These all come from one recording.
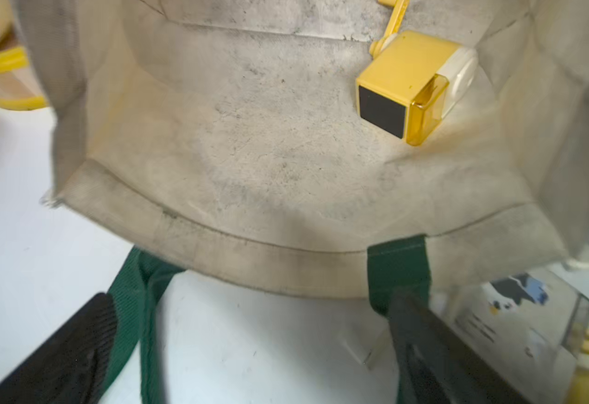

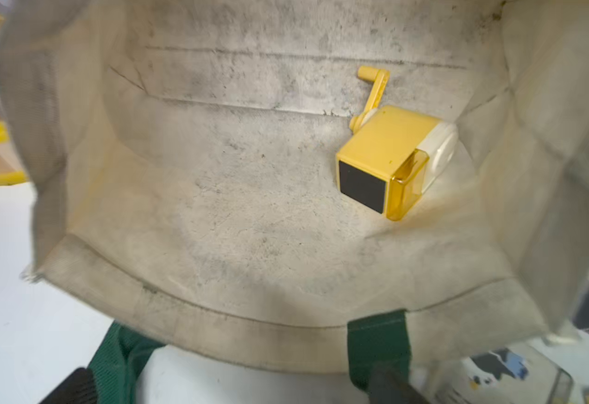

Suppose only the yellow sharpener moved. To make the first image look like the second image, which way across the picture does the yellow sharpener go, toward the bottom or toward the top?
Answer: toward the bottom
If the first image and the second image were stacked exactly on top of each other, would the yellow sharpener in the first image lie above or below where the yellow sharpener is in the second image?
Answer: above
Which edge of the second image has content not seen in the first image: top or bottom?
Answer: top
